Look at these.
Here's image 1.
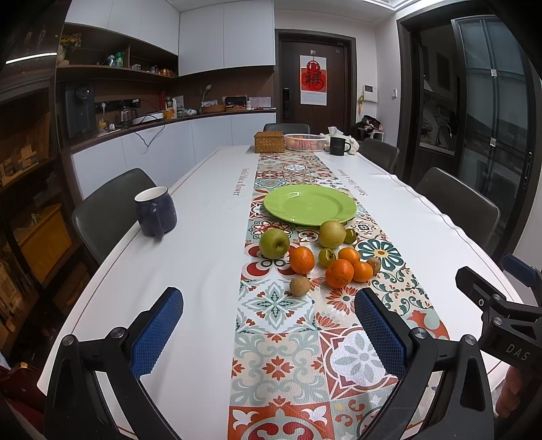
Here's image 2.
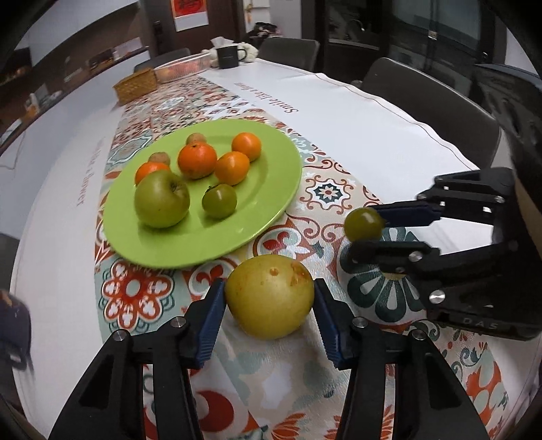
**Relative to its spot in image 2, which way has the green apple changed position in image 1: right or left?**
Right.

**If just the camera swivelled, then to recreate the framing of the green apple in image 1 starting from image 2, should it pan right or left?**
Left.

